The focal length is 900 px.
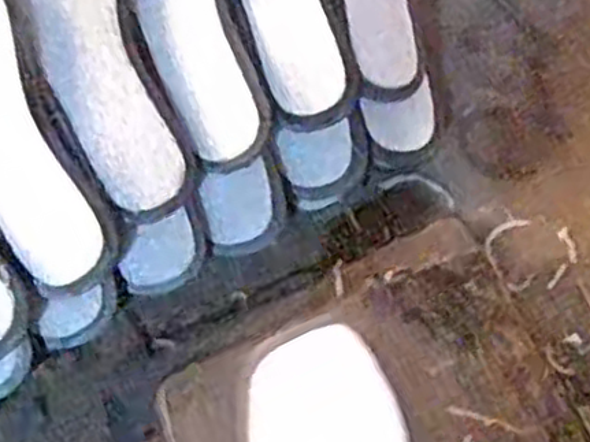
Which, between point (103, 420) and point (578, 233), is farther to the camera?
point (578, 233)

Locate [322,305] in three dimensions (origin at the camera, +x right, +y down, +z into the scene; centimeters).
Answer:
(1.9, 5.6, 60.3)

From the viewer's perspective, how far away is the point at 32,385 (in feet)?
1.89

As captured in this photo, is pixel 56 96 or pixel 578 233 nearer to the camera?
pixel 56 96

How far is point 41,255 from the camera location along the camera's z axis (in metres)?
0.57

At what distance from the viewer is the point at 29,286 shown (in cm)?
56.8

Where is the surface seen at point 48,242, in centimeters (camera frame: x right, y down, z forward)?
(-15.3, 1.4, 57.0)

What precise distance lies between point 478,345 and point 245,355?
0.15m

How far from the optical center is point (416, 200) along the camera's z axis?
0.64 m

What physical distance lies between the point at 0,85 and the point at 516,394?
1.254 ft

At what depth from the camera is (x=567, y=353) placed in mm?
610

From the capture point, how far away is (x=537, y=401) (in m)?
0.58

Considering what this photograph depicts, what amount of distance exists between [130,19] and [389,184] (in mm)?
210

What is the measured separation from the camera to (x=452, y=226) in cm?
63.7

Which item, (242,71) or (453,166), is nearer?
(242,71)

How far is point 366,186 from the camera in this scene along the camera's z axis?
0.63 meters

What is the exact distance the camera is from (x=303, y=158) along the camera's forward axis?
2.023ft

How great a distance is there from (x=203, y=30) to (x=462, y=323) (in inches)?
10.23

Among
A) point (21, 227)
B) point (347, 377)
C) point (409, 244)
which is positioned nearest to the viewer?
point (347, 377)

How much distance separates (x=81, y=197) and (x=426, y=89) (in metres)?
0.26

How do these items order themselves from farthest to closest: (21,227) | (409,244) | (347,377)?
(409,244) → (21,227) → (347,377)

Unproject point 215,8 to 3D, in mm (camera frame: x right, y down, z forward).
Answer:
(-53, -143, 606)

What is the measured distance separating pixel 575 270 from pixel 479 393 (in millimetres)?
130
